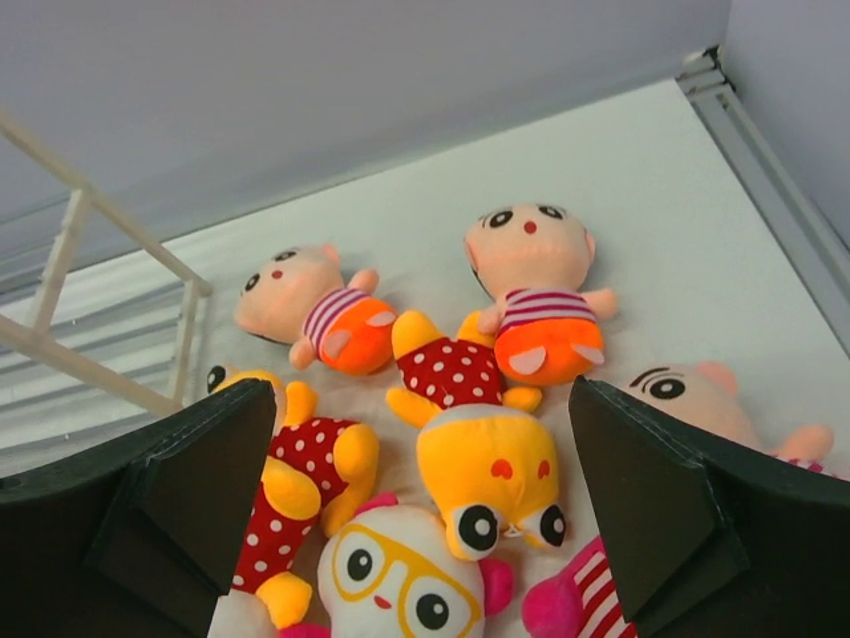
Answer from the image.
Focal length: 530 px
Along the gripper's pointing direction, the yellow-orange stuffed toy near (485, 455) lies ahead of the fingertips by 0.076 meters.
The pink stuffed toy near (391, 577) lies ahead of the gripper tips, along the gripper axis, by 0.007 meters.
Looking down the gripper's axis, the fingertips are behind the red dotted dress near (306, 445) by 0.117 meters.
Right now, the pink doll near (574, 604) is 0.248 meters from the gripper tips.
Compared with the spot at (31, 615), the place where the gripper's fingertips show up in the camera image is higher.
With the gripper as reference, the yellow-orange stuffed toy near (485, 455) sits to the right.
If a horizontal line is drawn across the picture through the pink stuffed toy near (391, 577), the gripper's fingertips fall above it.
